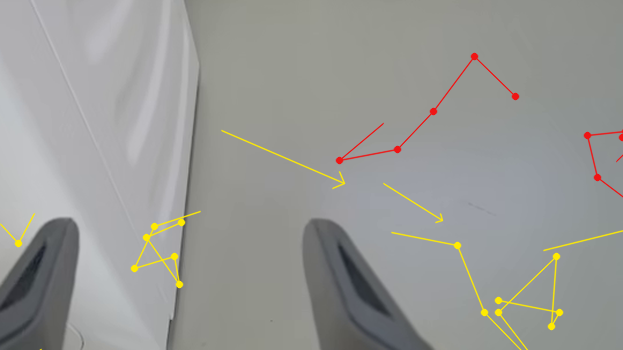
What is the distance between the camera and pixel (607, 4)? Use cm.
73.4 centimetres
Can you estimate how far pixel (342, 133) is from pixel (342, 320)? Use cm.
54.3 centimetres
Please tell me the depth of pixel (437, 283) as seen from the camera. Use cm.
49.6 centimetres
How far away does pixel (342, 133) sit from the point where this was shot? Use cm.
62.6 centimetres
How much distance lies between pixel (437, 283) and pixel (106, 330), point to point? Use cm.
26.3 centimetres
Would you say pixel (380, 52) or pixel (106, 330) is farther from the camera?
pixel (380, 52)
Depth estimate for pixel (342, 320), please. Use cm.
8.7 centimetres
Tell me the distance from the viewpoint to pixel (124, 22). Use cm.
39.7 centimetres
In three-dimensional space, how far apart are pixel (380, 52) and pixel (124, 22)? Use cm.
38.6 centimetres
